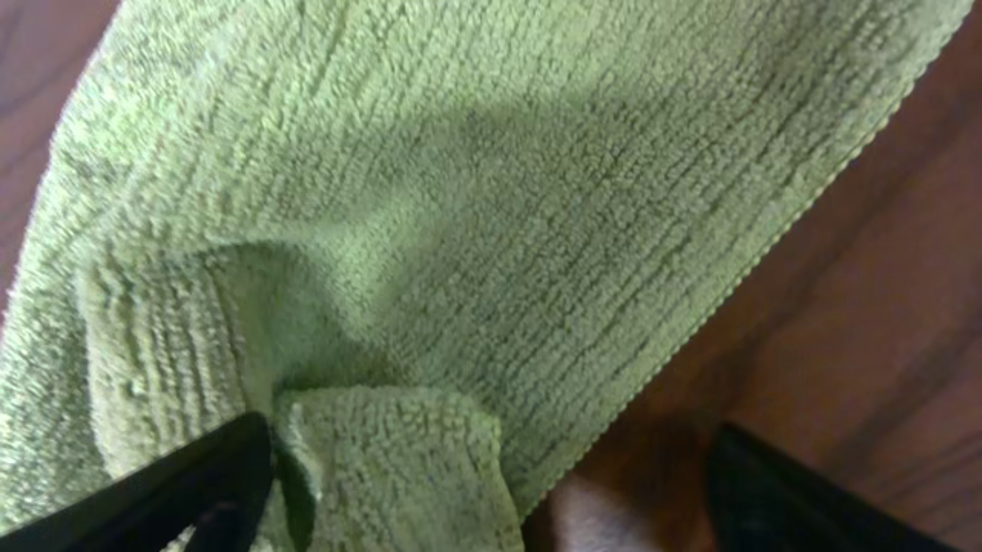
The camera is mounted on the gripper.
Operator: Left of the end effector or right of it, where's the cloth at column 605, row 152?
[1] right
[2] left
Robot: 1
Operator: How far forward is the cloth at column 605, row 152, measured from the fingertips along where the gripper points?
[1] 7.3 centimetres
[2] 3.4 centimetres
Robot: 2
